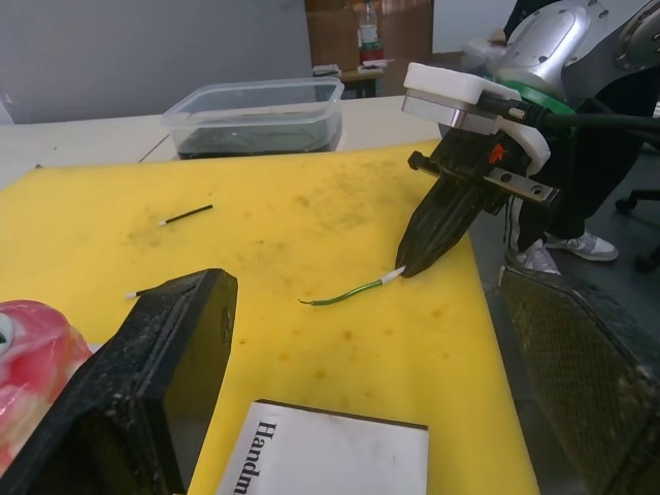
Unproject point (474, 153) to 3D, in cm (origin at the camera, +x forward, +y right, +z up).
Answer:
(24.0, 8.7, 5.3)

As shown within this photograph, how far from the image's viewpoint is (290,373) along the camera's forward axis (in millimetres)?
201

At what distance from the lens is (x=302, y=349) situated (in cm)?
21.4

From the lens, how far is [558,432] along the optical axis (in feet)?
0.250

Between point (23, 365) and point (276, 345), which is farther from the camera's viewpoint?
point (276, 345)

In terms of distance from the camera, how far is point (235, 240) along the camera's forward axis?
301 millimetres

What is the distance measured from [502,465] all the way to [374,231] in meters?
0.170

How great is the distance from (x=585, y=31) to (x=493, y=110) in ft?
0.314

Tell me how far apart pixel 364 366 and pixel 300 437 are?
4.7 centimetres

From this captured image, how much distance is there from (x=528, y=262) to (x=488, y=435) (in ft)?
3.612

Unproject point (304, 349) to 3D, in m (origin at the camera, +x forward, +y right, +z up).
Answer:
(0.214, -0.012, -0.055)

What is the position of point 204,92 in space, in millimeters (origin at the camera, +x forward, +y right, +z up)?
(507, -151, 187)

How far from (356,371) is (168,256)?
0.165 meters

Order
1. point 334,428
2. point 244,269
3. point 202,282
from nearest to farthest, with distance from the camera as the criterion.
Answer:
point 202,282 < point 334,428 < point 244,269

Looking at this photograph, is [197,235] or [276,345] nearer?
[276,345]

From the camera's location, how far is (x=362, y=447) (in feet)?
0.550

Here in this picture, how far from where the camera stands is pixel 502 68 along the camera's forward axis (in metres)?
0.257

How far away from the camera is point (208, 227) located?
318 mm

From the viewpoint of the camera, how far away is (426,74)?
0.651 ft

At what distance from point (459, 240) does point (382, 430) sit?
0.134m

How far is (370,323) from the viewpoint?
8.94 inches

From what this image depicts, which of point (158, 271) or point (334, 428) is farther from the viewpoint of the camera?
point (158, 271)

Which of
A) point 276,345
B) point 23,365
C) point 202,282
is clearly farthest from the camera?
point 276,345
